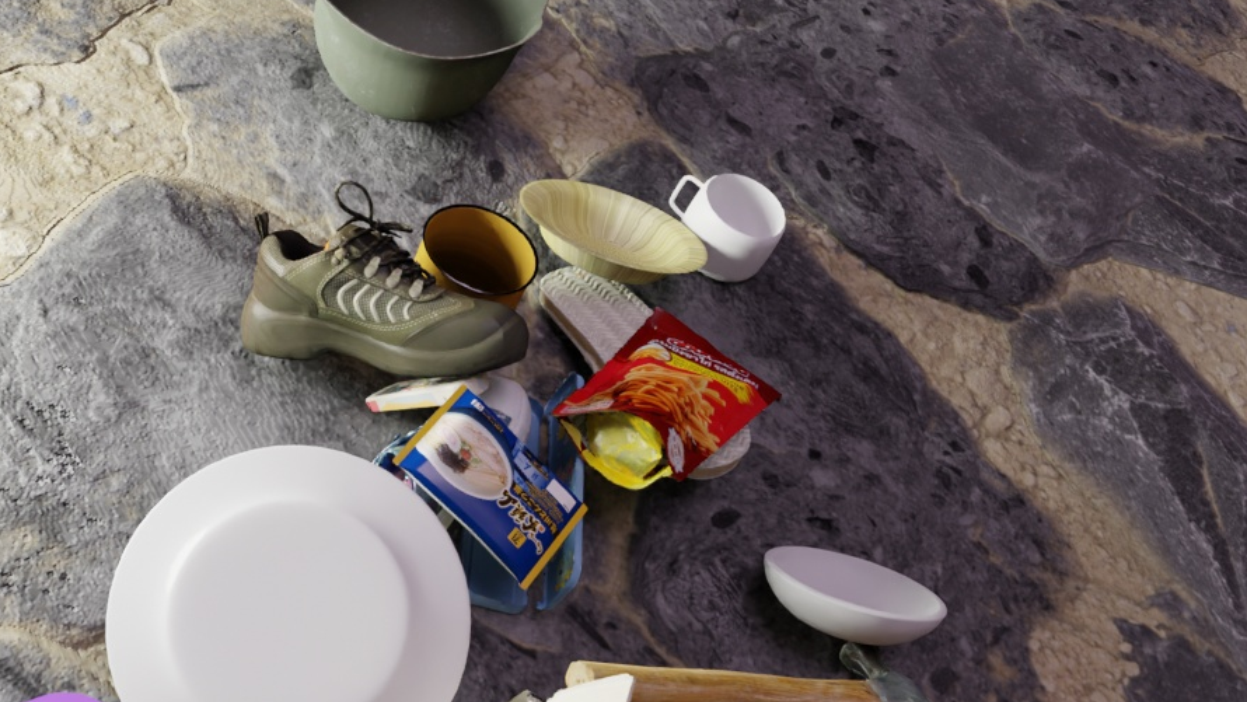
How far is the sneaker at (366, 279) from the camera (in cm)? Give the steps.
Opposite edges: (246, 297), (527, 338)
Real size across the view: about 22.0 cm
Size in the image = sqrt((527 - 246)^2 + (338 - 297)^2) = 284 px
Focal length: about 1290 px
Depth = focal length * real size / size in the image = 1290 * 22.0 / 284 = 99.9 cm
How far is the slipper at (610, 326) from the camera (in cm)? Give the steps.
Opposite edges: (556, 268), (734, 468)
Real size across the view: about 23.7 cm
Size in the image = sqrt((734 - 556)^2 + (468 - 268)^2) = 268 px
Depth = focal length * real size / size in the image = 1290 * 23.7 / 268 = 114.1 cm
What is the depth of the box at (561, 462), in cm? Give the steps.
Opposite edges: (563, 381), (557, 606)
Real size across the view: about 17.8 cm
Size in the image = sqrt((563 - 557)^2 + (606 - 381)^2) = 225 px
Depth = focal length * real size / size in the image = 1290 * 17.8 / 225 = 102.1 cm
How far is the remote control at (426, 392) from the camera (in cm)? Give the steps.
Opposite edges: (365, 399), (488, 387)
Real size across the view: about 9.7 cm
Size in the image = sqrt((488 - 365)^2 + (399 - 387)^2) = 124 px
Depth = focal length * real size / size in the image = 1290 * 9.7 / 124 = 100.9 cm
